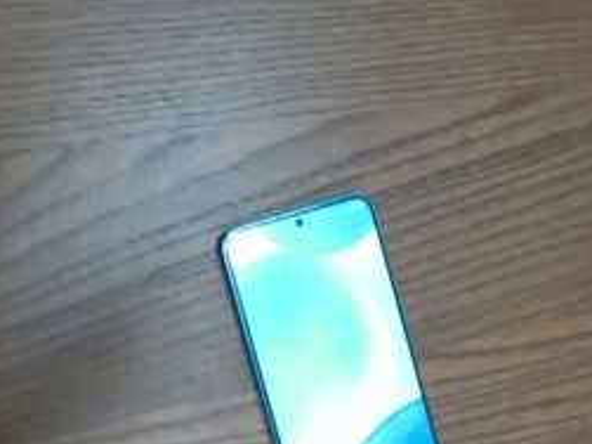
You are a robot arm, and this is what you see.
- the point at column 560, row 105 depth beyond the point at column 95, row 46: 3.0 inches.
- the point at column 57, row 10 camera range: 13.0 inches.
- direct distance the point at column 300, row 414–the point at column 12, row 242: 5.8 inches.
- the point at column 300, row 414 depth: 13.8 inches.
- the point at column 12, row 242 z-depth: 12.6 inches.
- range the point at column 312, row 64 to the point at column 560, row 105: 5.6 inches.
